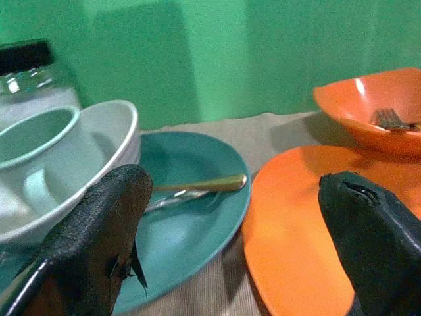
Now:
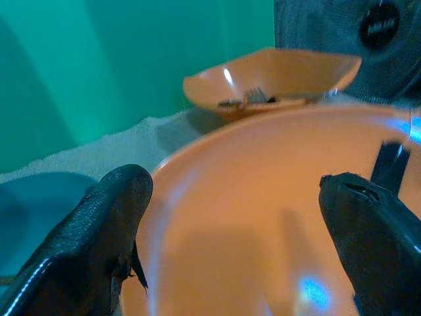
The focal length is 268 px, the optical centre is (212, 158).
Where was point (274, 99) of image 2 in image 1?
[408, 124]
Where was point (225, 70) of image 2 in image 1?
[360, 83]
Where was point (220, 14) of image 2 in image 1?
[371, 26]
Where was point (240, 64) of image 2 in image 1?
[378, 79]
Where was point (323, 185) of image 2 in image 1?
on the gripper
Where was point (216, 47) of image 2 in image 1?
[356, 59]
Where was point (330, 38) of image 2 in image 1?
out of view
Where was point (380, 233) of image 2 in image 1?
on the gripper
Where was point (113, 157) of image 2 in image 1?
[231, 139]
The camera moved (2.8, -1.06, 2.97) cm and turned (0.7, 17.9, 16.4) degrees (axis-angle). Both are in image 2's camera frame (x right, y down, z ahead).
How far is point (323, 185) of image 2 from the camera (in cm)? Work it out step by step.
In image 1: it moves with the camera, so can't triangulate
Estimated depth ≈ 10.3 cm
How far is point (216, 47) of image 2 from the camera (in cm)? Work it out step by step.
In image 1: (356, 59)
Lens distortion: small
With the camera's turn undone = (356, 59) rotated by (-0.7, -17.9, -16.4) degrees = (233, 50)
Parallax in x = 233 − 216 = 17 px
Pixels from centre = 233 − 212 = 21 px
Depth = (focal length × move right − pixels from centre × move ahead) ÷ parallax = (268 × 2.8 − 21 × 2.97) ÷ 17 = (750.4 − 62.37) ÷ 17 = 688.03 ÷ 17 = 40.5 cm
